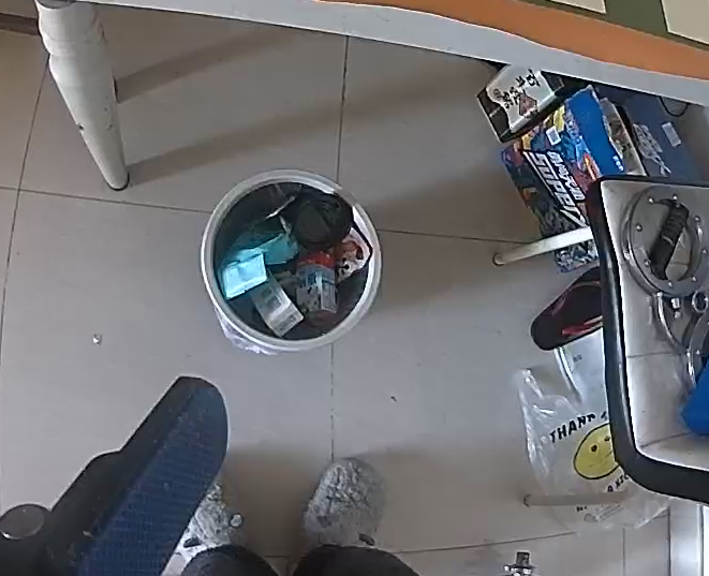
the spot at (260, 151) depth from viewpoint:
121.9 centimeters
sensor-to-spot at (141, 142) distance:
116.8 centimeters
the spot at (277, 511) depth:
111.4 centimeters
the spot at (68, 133) depth from viewpoint:
113.6 centimeters
the spot at (617, 158) observed depth:
101.3 centimeters
